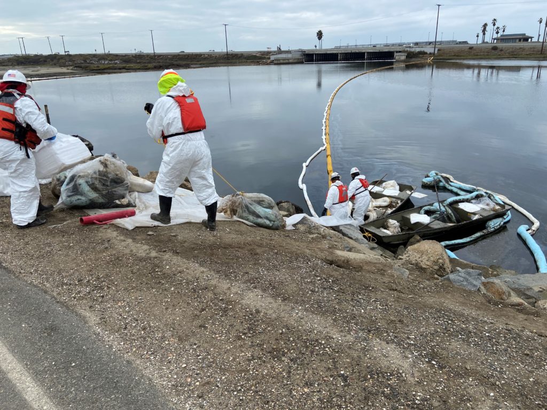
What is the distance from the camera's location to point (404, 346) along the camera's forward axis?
3.05 metres

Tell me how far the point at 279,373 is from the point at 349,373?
0.52m

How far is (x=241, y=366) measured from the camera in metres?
2.77

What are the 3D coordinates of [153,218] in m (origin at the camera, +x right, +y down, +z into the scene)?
(-1.81, 0.20, 5.43)

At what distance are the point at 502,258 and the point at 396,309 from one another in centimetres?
802

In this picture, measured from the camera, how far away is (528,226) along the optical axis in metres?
11.2

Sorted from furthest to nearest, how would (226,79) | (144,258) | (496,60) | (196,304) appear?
(496,60) > (226,79) > (144,258) > (196,304)

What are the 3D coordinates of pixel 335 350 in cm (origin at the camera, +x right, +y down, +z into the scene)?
(50, 119, 294)

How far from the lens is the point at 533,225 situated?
439 inches

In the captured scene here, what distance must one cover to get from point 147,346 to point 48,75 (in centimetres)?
7042

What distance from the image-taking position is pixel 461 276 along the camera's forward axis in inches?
195

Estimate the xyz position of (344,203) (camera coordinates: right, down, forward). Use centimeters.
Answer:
(181, -3, 915)

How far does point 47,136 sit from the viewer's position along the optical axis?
16.6 feet

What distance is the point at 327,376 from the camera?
270 cm

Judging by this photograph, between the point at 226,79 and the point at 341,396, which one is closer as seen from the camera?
the point at 341,396

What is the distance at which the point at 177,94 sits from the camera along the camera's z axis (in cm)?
476

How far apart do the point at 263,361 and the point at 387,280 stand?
2.30 meters

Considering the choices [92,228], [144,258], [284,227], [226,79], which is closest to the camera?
[144,258]

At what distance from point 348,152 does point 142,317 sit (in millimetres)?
17800

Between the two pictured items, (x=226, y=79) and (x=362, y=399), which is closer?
(x=362, y=399)

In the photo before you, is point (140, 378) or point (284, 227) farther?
point (284, 227)

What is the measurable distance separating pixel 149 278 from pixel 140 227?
1.58 metres

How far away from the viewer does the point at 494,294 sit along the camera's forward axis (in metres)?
4.82
